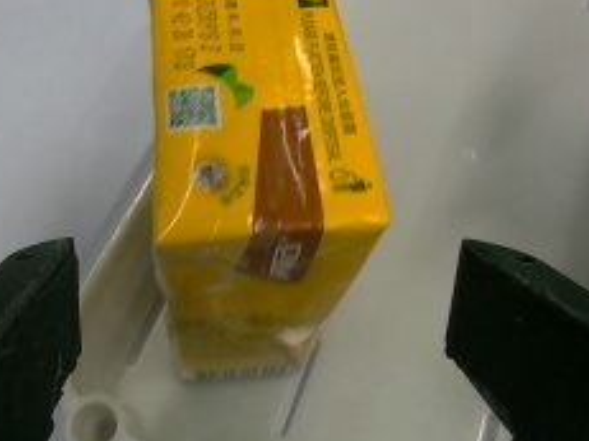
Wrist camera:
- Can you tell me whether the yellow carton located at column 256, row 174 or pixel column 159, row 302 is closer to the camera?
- the yellow carton located at column 256, row 174
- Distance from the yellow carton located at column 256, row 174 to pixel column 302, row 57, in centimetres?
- 2.9cm
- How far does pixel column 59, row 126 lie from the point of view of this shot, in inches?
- 9.0in
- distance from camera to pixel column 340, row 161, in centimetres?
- 10.6cm
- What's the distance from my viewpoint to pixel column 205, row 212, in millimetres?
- 98mm
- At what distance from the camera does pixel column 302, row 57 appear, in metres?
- 0.115m
